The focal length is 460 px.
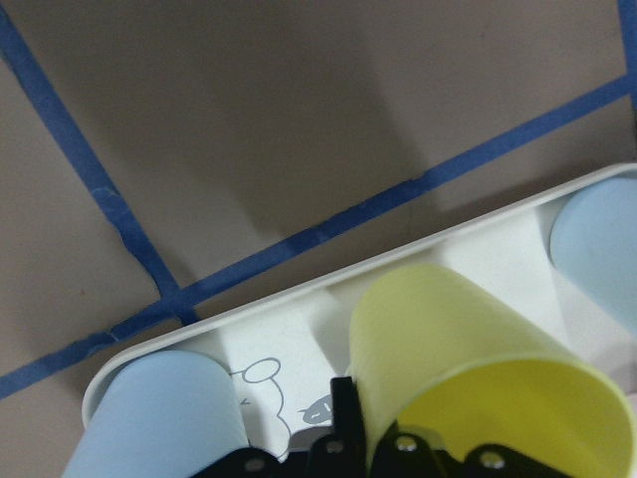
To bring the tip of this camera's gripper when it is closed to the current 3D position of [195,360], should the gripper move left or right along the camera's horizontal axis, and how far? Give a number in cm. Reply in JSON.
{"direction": "left", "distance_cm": 6.8}

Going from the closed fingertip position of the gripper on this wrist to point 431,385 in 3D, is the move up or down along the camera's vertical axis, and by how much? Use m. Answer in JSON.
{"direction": "up", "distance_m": 0.021}

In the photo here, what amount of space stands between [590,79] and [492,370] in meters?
0.144

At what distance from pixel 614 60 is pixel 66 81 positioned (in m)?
0.236

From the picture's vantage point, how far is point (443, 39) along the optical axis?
19.3 cm

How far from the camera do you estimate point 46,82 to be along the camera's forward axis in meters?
0.167

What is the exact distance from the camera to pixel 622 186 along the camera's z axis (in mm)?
216

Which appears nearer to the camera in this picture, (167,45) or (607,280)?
(167,45)

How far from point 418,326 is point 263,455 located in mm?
59

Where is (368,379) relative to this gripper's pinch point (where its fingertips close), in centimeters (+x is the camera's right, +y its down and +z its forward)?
(0.2, -1.6, -2.2)

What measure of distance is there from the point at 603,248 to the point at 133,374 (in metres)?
0.203

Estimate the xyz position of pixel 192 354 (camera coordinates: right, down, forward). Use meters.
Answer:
(-0.059, 0.052, 0.211)

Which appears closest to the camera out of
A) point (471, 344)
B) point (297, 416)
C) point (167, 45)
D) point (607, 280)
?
point (471, 344)

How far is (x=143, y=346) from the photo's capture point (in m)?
0.201

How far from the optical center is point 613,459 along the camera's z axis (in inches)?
5.40

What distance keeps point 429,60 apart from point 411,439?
0.495 ft

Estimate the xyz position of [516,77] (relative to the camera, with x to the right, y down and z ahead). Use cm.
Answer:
(8.7, -7.3, 20.6)

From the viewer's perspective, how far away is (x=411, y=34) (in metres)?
0.190

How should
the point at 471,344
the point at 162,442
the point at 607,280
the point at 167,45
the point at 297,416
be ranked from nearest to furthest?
the point at 471,344
the point at 162,442
the point at 167,45
the point at 607,280
the point at 297,416

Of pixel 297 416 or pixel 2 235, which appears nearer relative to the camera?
pixel 2 235

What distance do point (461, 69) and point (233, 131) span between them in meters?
0.101

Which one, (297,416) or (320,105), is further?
(297,416)

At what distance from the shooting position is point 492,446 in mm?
108

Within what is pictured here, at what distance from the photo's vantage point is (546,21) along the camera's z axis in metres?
0.201

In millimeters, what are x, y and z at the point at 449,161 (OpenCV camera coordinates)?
(59, -36, 213)

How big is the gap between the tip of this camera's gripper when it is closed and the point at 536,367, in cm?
6.5

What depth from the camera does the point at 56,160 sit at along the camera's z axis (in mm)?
176
